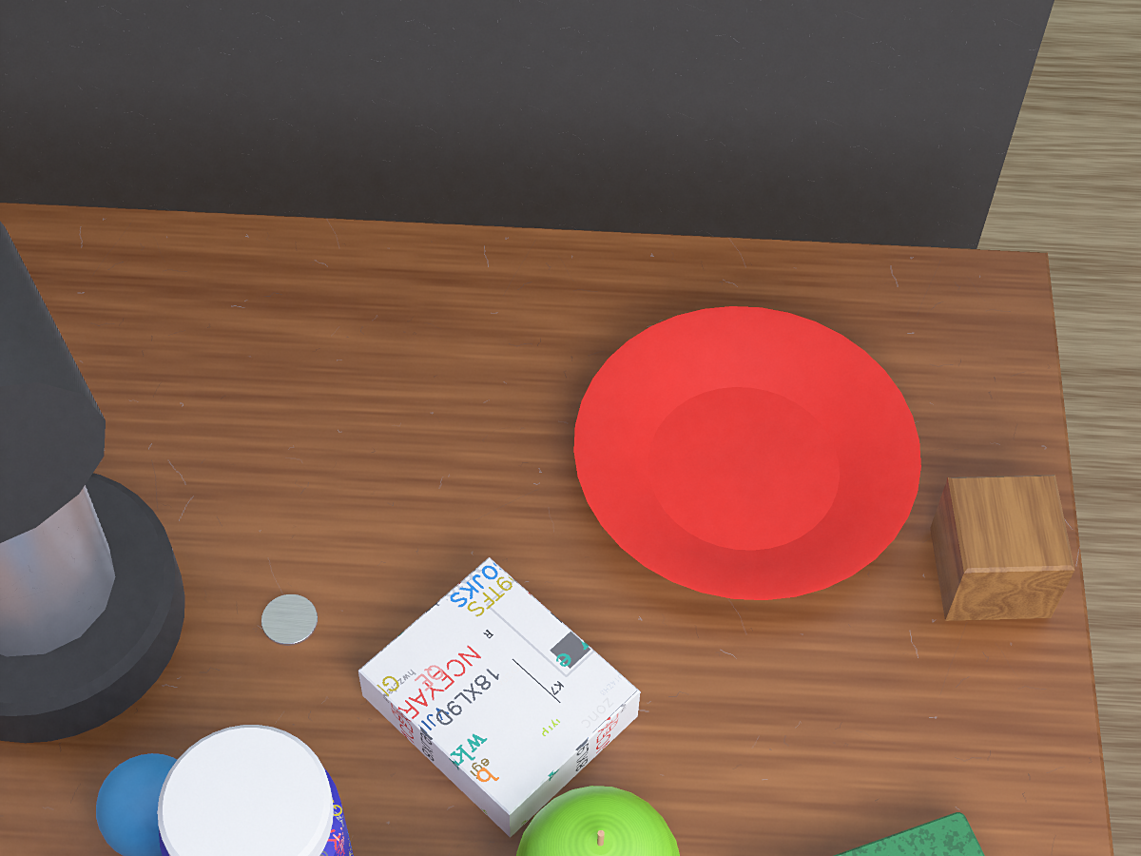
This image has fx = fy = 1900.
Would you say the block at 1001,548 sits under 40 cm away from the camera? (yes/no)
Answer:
No.
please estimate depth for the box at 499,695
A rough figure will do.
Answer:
Around 79 cm.
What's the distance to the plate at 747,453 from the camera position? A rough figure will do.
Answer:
Around 88 cm.
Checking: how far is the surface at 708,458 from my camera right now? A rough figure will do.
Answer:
Around 88 cm.
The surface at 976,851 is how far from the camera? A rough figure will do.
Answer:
Around 75 cm.
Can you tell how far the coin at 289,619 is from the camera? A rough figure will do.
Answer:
Around 83 cm.
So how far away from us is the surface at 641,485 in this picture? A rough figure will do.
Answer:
Around 87 cm.
